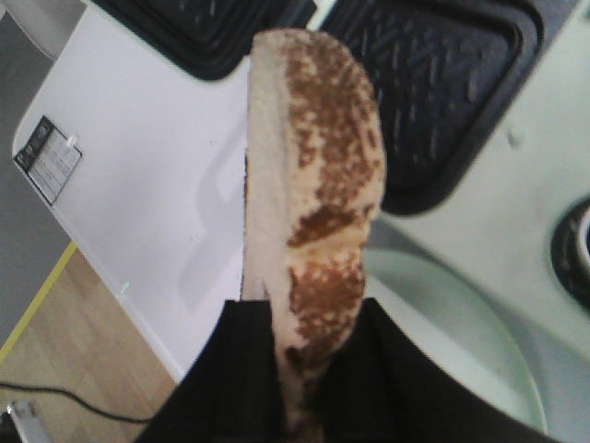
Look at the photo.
**Question:** Tell me which of the point at <304, 289> and the point at <147, 62> is more distant from the lens.
**Answer:** point at <147, 62>

**Question:** Checking: how far is the point at <156, 29> from my camera right now, in meters? Digits only.
**Answer:** 0.257

**Question:** Find out if the point at <454, 425> is farther than 0.03 m from the camera
Reply YES or NO.
**Answer:** YES.

**Question:** How far does the camera sit from the point at <548, 363>, in meters? Digits only.
**Answer:** 0.231

**Question:** How much distance separates the camera from the point at <249, 134>, in meters? Digits only.
**Answer:** 0.113

**Question:** Tell me how far into the scene the point at <154, 240> sits, measured from the camera. (in meters) Digits only.
**Answer:** 0.408

